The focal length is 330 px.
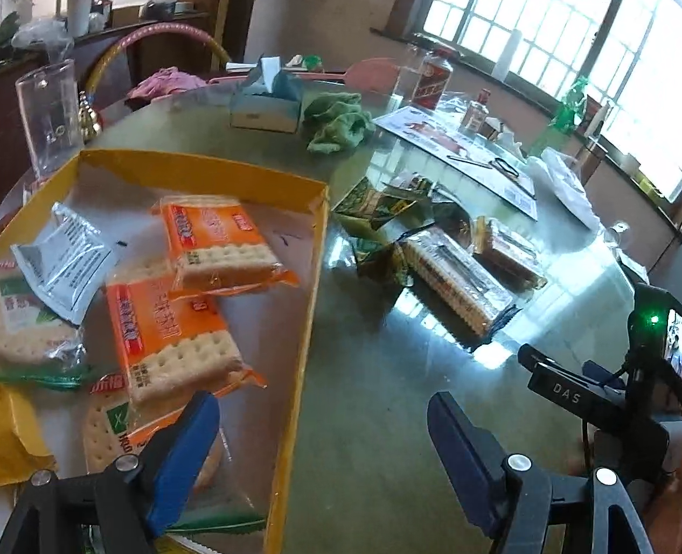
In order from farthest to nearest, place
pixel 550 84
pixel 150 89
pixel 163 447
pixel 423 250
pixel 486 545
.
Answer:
pixel 550 84 → pixel 150 89 → pixel 423 250 → pixel 486 545 → pixel 163 447

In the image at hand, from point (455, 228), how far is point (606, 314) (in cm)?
31.1

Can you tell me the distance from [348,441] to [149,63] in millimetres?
1408

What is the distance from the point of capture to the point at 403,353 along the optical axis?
24.5 centimetres

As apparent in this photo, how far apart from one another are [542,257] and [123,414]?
1.545ft

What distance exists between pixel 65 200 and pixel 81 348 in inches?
5.69

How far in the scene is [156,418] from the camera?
0.107 meters

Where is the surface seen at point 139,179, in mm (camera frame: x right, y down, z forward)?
(-159, -82, 223)

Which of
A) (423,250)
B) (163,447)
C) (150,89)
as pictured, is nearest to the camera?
(163,447)

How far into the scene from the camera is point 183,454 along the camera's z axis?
0.244 ft

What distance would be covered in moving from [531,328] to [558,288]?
0.362 ft

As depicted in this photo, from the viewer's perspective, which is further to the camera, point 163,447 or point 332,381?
point 332,381

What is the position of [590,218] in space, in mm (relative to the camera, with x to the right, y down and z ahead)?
(480, -124, 503)

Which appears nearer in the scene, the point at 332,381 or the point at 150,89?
the point at 332,381

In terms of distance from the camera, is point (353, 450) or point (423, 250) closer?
point (353, 450)

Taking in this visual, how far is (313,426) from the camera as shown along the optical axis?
19.4 cm

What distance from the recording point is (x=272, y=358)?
177 millimetres

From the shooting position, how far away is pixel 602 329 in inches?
13.69

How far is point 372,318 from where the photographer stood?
0.845 ft

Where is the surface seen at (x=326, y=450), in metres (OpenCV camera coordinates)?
(-0.008, 0.107, 0.186)

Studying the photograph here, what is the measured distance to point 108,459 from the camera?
10.3cm

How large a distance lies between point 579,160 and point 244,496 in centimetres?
88.5

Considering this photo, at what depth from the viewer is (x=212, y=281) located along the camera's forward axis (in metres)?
0.151
